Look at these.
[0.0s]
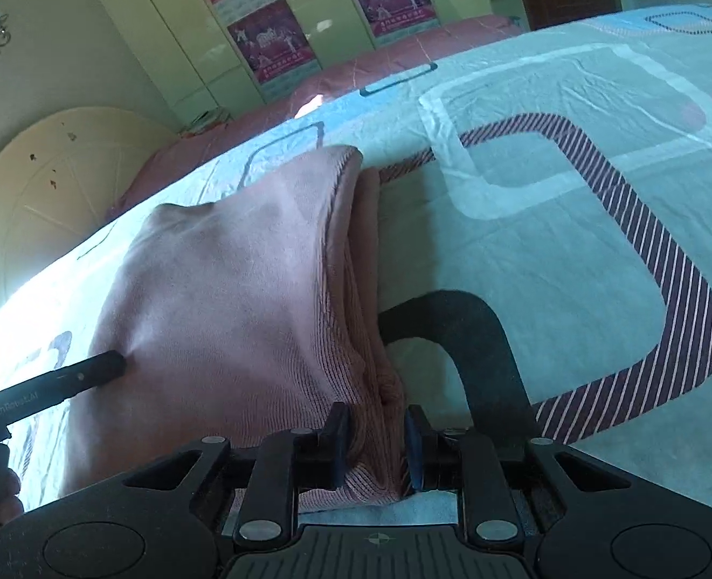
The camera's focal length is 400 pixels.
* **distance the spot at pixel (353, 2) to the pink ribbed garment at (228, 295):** 2.41 m
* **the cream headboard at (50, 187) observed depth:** 1.31 m
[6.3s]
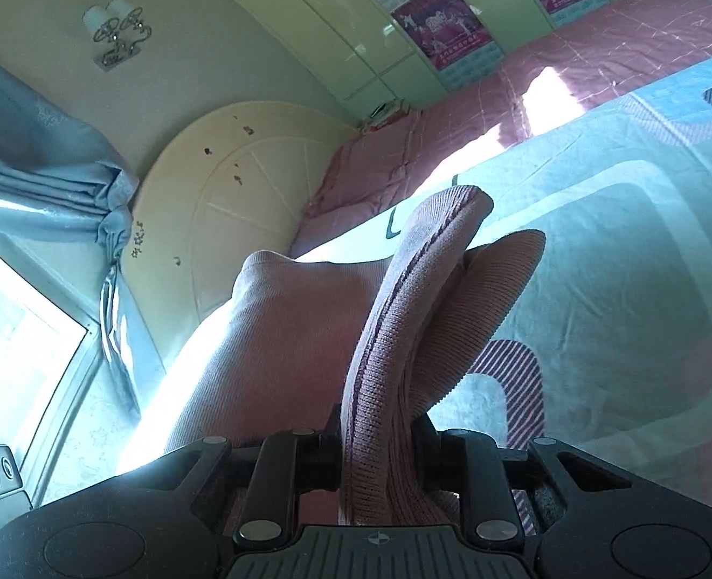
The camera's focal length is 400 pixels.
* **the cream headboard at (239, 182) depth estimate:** 1.45 m
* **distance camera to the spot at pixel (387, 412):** 0.10 m
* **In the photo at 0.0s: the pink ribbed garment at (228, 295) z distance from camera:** 0.22 m
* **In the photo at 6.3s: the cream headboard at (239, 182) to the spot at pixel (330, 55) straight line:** 1.29 m
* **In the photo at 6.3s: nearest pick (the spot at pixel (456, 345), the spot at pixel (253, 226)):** the spot at pixel (456, 345)
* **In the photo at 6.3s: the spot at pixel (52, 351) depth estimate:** 0.89 m
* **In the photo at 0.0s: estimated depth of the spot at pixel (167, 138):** 2.19 m
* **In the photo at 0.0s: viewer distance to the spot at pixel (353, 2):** 1.93 m
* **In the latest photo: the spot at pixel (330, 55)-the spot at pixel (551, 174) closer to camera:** the spot at pixel (551, 174)
